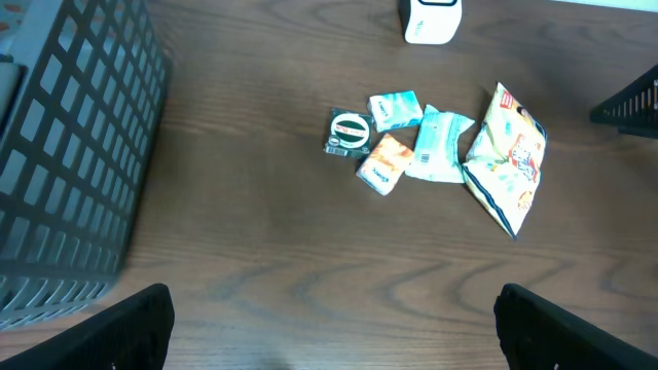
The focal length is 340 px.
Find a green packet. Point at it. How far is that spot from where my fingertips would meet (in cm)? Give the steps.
Where the fingertips would meet: pixel (328, 303), depth ≈ 9.5 cm
Green packet: pixel (351, 127), depth ≈ 48.2 cm
Forward = object depth - fingertip depth = 48.2 - 9.5 = 38.7 cm
Right of the fingertips ≈ 2.9 cm
Down from the fingertips ≈ -11.7 cm
Total distance = sqrt(forward^2 + right^2 + down^2) = sqrt(38.7^2 + 2.9^2 + (-11.7)^2) = 40.5 cm
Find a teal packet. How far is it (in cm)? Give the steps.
Pixel: (396, 111)
Edges: (372, 114), (420, 106)
Span in pixels = sqrt((420 - 372)^2 + (114 - 106)^2) = 49 px
True span ≈ 7.5 cm
Distance from the camera = focal length * true span / span in pixels = 340 * 7.5 / 49 = 52.0 cm
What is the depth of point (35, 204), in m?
0.220
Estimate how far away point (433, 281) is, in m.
0.447
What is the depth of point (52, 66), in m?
0.221
